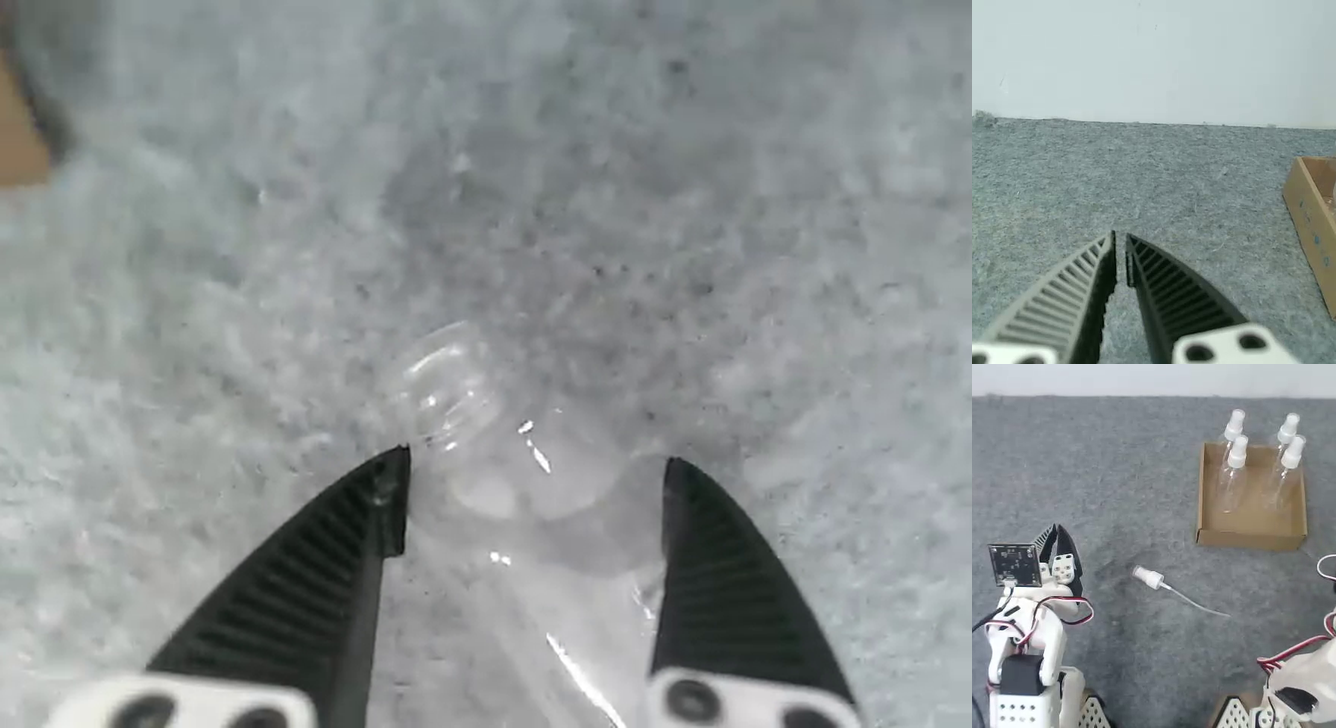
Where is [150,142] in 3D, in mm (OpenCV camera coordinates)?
(-61, -39, 120)

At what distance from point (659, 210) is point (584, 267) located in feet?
0.056

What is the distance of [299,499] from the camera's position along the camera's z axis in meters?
0.146

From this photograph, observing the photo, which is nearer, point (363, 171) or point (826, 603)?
point (363, 171)

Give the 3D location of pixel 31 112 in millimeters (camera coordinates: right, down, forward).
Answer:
(-80, -43, 117)

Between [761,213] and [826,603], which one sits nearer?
[761,213]

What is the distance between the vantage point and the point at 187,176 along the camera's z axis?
0.401ft

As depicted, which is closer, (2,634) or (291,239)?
(291,239)

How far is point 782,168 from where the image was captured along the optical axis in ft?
0.400

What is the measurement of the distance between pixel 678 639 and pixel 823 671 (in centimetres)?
1.7

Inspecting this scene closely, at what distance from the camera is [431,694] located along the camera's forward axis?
0.165m

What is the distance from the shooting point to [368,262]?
12.8cm

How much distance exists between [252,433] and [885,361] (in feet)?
0.417

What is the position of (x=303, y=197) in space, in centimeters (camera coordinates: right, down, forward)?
(-3.5, -3.0, 12.4)

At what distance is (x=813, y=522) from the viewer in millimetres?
149

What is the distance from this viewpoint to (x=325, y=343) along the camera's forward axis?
0.438 feet

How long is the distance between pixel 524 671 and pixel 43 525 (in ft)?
0.370

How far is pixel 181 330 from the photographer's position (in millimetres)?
133

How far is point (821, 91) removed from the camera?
11.7cm

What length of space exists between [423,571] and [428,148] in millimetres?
90

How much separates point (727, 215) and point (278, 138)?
81 mm
